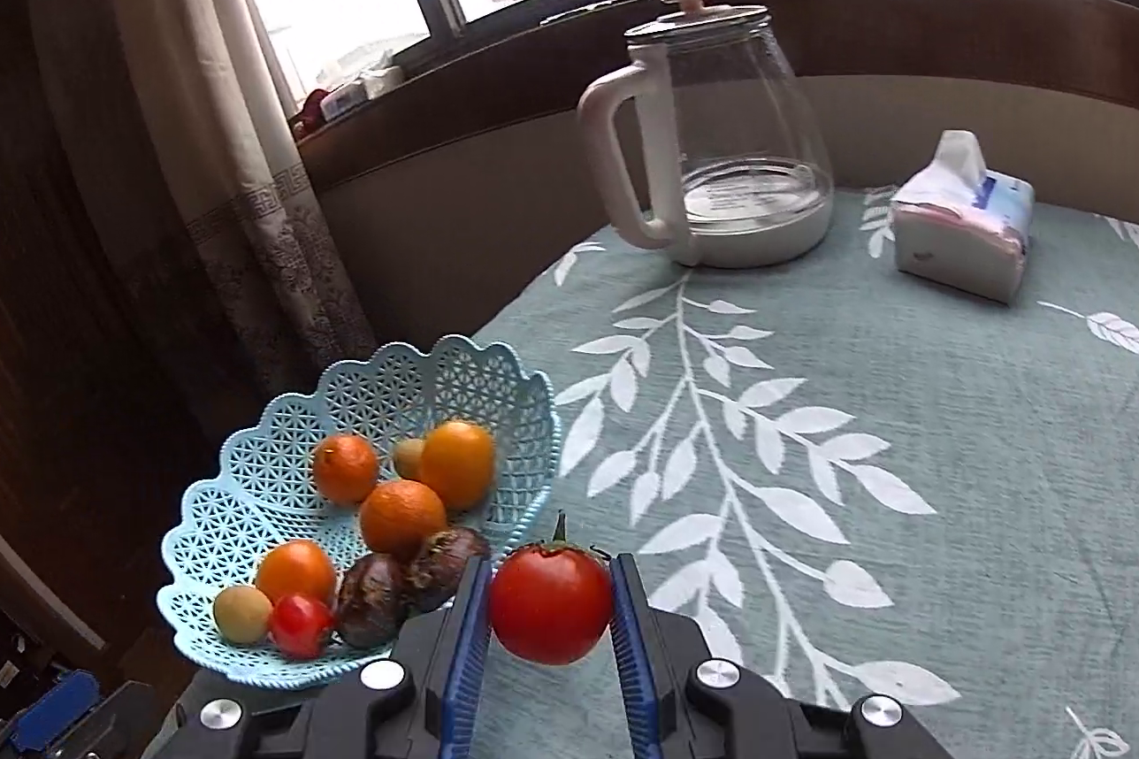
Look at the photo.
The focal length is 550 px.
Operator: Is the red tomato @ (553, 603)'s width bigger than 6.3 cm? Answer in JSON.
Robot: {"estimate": false}
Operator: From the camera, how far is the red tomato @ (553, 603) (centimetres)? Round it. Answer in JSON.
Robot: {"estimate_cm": 11}
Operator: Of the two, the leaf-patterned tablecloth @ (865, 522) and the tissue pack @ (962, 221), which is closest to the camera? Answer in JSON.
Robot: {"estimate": "leaf-patterned tablecloth"}
